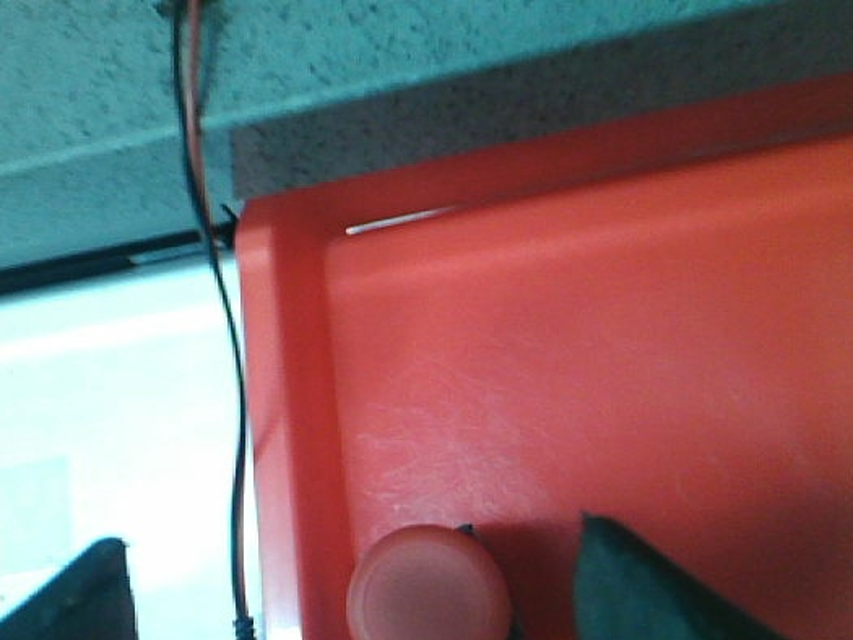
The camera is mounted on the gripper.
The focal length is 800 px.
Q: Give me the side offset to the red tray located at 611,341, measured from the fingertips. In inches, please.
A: Right by 3.3 inches.
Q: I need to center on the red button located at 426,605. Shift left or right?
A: Right.
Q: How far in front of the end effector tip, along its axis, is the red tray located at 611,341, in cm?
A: 15.3 centimetres.
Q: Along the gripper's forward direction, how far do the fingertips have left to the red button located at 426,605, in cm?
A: 5.8 centimetres.
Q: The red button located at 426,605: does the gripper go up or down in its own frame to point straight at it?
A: Down.
